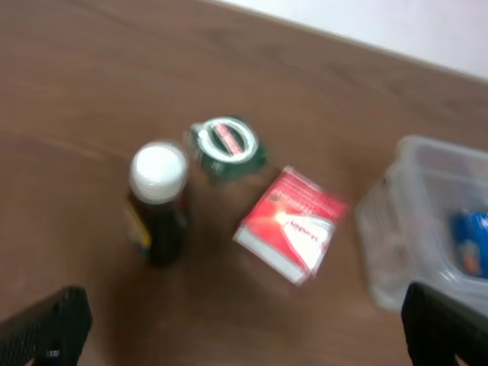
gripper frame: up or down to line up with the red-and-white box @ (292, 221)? Down.
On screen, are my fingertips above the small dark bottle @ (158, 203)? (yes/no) No.
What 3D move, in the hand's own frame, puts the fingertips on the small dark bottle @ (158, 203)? 46 mm left, 23 mm down, 98 mm forward.
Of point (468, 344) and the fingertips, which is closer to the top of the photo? The fingertips.
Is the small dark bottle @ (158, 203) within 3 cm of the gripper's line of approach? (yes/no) No.
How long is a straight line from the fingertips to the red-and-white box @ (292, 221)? 192 mm.
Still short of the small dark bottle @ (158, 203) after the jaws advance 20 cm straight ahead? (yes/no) No.
